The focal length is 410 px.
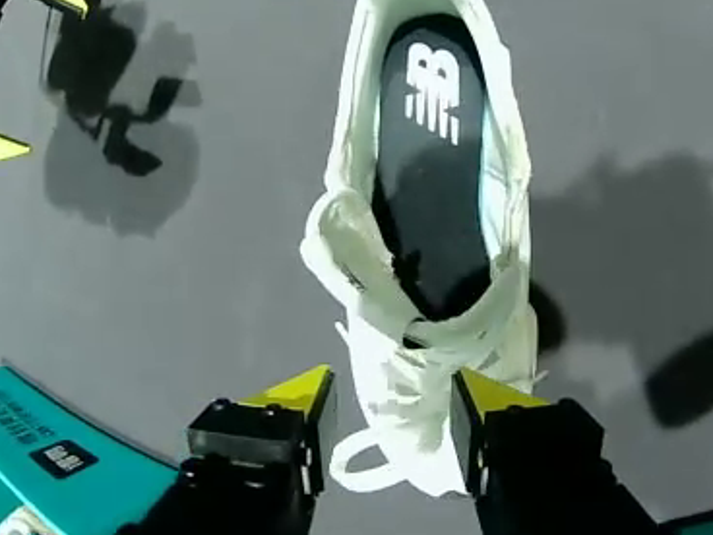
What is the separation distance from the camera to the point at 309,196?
0.27 meters

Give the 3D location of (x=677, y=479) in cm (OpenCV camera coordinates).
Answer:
(23.0, 17.3, 20.8)

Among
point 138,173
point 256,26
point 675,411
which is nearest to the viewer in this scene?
point 675,411

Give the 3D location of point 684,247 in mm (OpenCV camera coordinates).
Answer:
(213, -7, 206)

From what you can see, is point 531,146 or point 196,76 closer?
point 531,146

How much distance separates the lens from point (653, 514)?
0.698 ft

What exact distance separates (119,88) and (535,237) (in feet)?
1.29

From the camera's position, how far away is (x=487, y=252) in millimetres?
210

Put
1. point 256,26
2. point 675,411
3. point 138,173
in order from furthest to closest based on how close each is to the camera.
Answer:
point 138,173, point 256,26, point 675,411

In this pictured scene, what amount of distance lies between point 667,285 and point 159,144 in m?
0.40

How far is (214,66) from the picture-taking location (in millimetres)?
295

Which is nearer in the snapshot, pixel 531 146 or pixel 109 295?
pixel 531 146

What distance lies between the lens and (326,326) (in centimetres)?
27.4

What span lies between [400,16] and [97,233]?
1.066ft

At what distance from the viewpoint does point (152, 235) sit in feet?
1.03

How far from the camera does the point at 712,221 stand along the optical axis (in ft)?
0.65

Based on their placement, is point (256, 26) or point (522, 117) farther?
point (256, 26)

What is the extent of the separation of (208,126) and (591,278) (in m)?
0.30

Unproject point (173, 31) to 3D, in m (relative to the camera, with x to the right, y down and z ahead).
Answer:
(-0.179, -0.210, 0.309)

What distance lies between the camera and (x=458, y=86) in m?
0.20

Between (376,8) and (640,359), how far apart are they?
0.862 ft

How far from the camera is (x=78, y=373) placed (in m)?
0.36

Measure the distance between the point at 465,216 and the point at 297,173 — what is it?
0.12 metres
